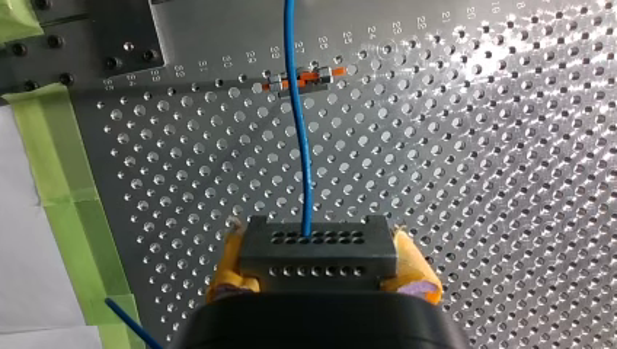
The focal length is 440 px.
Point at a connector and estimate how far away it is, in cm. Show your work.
Position in the image: (316, 246)
Opposite edges: (240, 253), (395, 253)
Span in the image = 395 - 240 = 155 px
True span ≈ 4.1 cm
Depth = focal length × true span / span in the image = 440 × 4.1 / 155 = 11.6 cm
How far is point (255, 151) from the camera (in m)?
0.376
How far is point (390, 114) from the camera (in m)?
0.370
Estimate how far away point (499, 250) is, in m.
0.401
